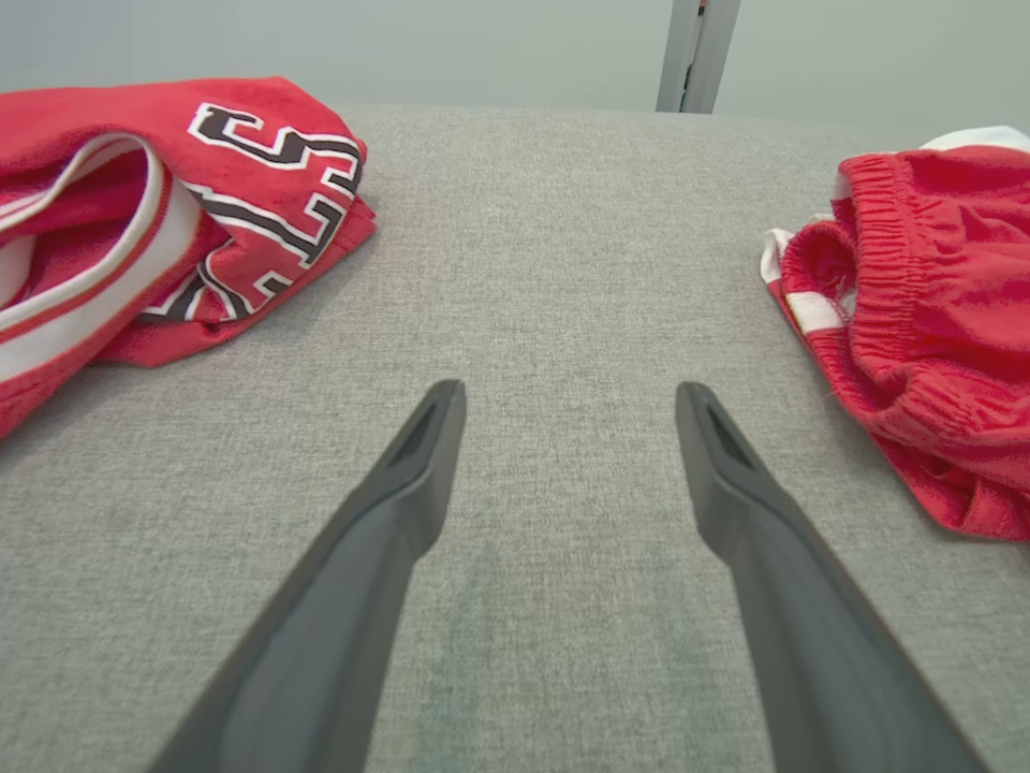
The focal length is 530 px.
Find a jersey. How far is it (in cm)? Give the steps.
Pixel: (84, 236)
Edges: (0, 95), (138, 365)
Apparent size = √((138 - 0)² + (365 - 95)²) = 303 px
Real size ≈ 9.5 cm
Depth = focal length · real size / apparent size = 530 · 9.5 / 303 = 16.6 cm
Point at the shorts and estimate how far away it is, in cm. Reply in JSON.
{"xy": [1004, 310], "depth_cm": 16.2}
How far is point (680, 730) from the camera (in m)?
0.121
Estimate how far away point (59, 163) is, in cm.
14.8
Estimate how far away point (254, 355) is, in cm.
18.1
